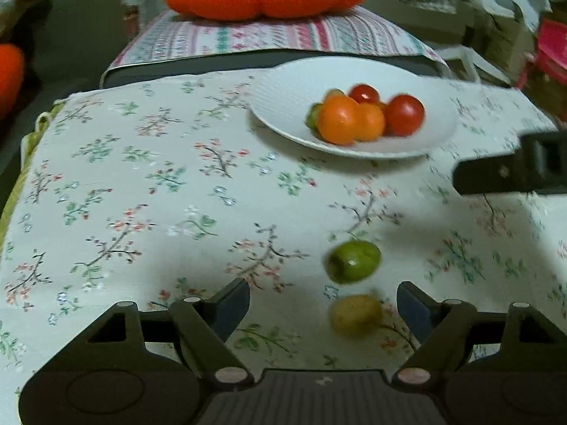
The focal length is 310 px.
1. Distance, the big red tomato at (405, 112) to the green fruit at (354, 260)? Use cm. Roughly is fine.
Approximately 16 cm.
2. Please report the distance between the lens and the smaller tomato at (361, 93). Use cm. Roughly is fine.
Approximately 31 cm.
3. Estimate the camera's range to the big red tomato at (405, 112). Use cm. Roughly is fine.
Approximately 27 cm.
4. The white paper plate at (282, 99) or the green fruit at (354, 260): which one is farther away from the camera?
The white paper plate.
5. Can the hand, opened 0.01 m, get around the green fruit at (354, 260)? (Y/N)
N.
